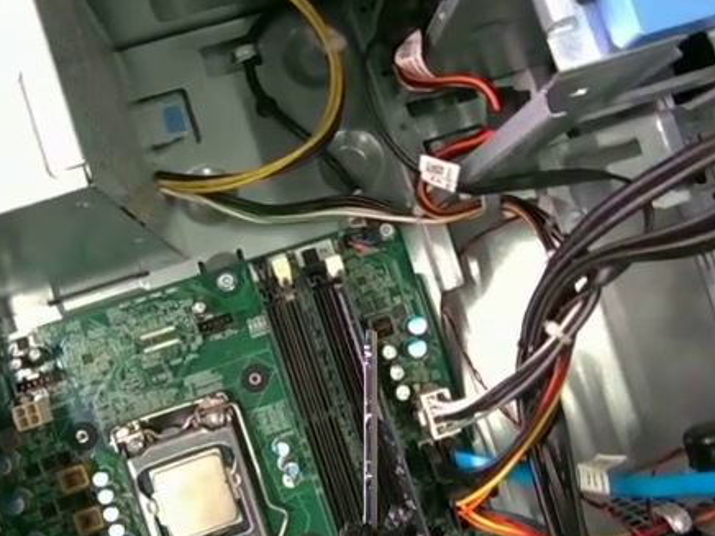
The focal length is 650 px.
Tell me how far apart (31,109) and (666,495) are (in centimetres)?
25.2

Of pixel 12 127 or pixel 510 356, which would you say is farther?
pixel 510 356

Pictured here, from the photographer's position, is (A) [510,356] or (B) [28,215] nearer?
(B) [28,215]

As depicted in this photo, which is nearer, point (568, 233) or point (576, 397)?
point (568, 233)

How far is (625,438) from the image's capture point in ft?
1.01

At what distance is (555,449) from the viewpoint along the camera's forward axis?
23.3 cm

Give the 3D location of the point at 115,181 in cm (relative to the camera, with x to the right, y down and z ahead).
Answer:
(-6.3, -2.2, 16.7)

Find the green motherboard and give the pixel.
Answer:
[143, 371]

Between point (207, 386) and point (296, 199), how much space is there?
0.09m

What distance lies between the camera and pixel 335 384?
0.900 ft

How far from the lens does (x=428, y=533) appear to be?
0.886ft

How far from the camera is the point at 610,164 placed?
0.842 feet

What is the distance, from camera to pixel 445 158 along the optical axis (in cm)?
25.1

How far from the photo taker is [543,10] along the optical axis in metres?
0.14

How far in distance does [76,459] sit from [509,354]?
0.20 metres

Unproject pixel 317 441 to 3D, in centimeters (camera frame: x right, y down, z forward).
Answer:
(-1.7, 7.3, 26.9)

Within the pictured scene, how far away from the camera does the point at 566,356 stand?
0.773ft

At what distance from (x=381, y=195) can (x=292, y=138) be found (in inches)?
1.88
